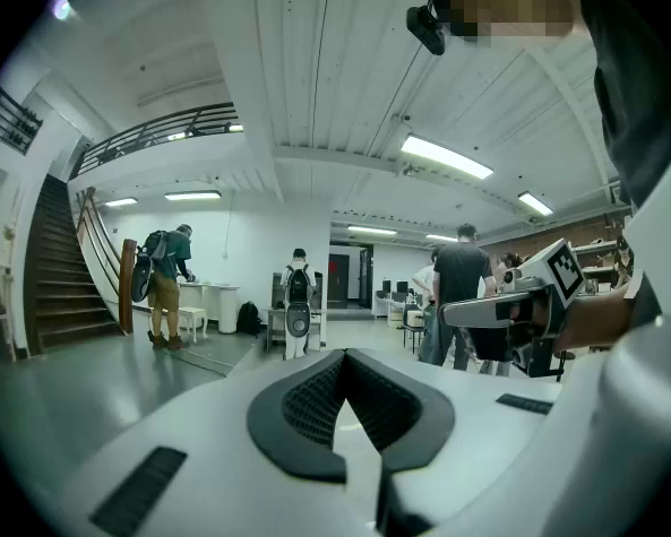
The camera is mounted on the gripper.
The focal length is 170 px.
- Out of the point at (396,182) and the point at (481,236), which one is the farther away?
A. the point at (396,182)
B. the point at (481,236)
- B
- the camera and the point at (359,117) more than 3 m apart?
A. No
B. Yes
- A
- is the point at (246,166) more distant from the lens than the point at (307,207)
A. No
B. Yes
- A
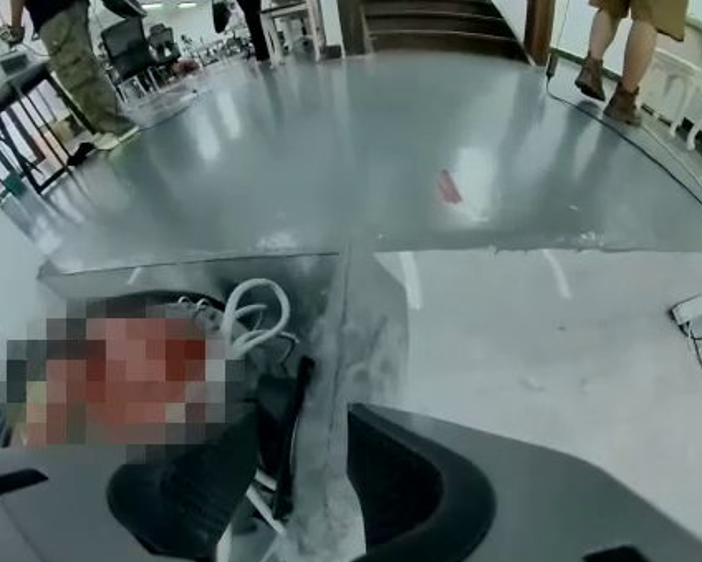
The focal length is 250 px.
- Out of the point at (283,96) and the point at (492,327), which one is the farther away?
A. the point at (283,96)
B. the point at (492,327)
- A
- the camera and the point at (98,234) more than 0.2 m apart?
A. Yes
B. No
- A
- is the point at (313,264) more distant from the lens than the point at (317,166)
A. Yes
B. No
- B
